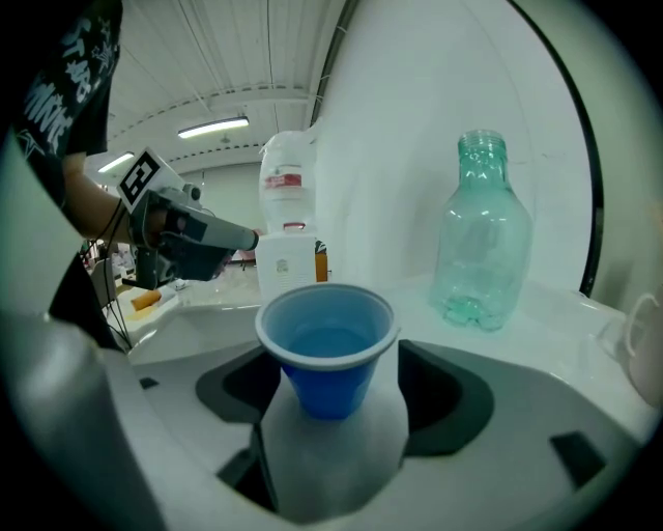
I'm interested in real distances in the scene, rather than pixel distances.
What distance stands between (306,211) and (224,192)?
415.9 centimetres

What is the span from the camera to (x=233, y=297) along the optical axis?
212.8cm

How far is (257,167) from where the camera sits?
3.465m

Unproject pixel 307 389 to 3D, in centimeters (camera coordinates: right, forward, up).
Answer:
(-1.3, 6.2, -6.0)

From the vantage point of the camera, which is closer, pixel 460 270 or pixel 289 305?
pixel 289 305

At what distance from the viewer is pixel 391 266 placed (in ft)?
1.934

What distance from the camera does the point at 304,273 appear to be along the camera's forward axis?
2.406 feet

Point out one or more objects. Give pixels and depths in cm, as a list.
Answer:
- cup (326, 347): 10.9 cm

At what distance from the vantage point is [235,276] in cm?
291.1

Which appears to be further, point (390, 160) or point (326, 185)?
point (326, 185)

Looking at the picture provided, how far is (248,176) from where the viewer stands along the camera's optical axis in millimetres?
3465

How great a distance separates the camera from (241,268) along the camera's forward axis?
11.048ft

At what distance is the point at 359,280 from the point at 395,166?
624 mm

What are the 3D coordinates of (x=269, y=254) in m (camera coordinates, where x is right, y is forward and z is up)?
(-0.301, 0.686, 0.041)

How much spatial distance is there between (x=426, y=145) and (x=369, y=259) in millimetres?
545

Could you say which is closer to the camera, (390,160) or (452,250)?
(452,250)

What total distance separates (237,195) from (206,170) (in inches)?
47.74

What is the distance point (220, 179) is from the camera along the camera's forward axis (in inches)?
129.27
